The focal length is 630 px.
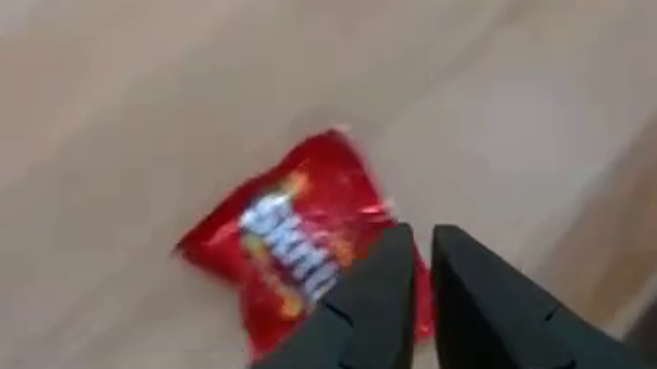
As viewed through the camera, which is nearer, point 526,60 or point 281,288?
point 281,288

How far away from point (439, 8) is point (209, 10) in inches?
3.35

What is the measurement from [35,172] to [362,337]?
182mm

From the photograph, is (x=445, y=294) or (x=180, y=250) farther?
(x=180, y=250)

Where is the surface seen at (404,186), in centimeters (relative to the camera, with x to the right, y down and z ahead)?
(2.8, 0.0, 22.6)

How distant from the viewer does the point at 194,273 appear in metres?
0.218

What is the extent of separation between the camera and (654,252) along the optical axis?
0.758 feet

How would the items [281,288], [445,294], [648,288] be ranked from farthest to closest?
1. [648,288]
2. [281,288]
3. [445,294]

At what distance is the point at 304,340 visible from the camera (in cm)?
6.7

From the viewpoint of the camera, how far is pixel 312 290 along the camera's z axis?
0.688 feet

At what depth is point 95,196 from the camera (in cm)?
21.7

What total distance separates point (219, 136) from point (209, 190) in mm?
19

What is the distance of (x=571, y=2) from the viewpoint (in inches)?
9.32

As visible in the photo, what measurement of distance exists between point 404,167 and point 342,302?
154mm

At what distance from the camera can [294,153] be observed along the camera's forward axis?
217 mm

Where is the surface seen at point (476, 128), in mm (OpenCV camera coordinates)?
(55, -21, 230)

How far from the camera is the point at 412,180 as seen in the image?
0.742ft

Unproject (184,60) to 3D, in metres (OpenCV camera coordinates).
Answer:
(-0.051, -0.044, 0.223)

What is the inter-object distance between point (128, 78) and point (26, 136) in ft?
0.127

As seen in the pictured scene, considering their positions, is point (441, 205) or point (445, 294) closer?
point (445, 294)

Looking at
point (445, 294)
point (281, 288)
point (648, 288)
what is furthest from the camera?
point (648, 288)

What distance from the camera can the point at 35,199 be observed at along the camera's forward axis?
0.707 ft
